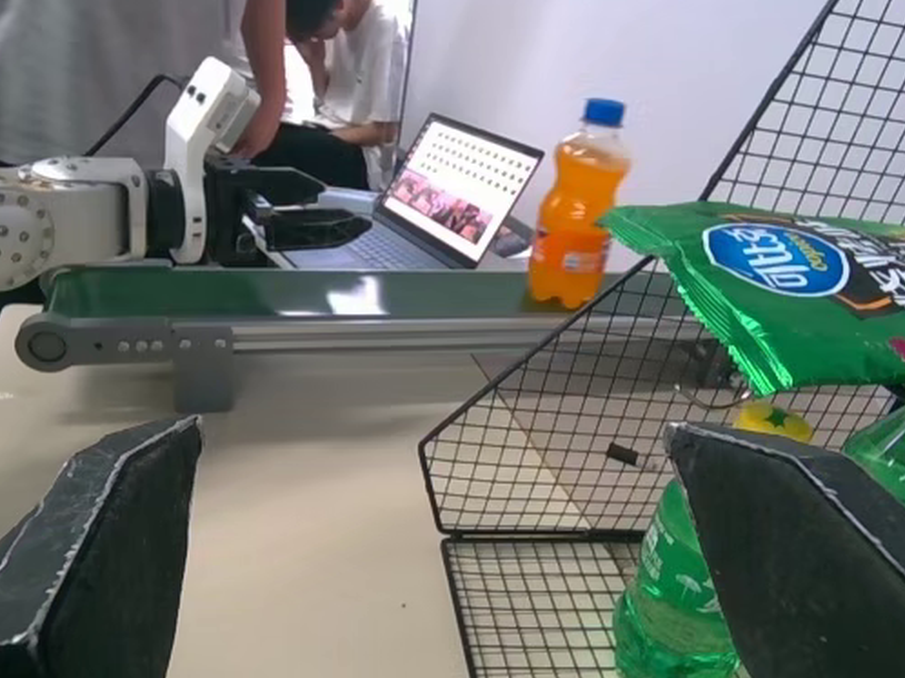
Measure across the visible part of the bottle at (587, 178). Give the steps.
Real span ≈ 15.0 cm
Endpoints: (558, 298), (606, 100)
Span in the image = sqrt((606 - 558)^2 + (298 - 100)^2) = 204 px
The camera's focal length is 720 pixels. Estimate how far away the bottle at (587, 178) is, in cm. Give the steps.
Distance from the camera = focal length * real span / span in the image = 720 * 15.0 / 204 = 52.9 cm
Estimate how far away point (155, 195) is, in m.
0.414
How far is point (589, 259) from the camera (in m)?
0.543
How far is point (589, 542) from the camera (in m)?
0.421
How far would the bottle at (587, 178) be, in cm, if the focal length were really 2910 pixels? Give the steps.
Distance from the camera = focal length * real span / span in the image = 2910 * 15.0 / 204 = 214.0 cm
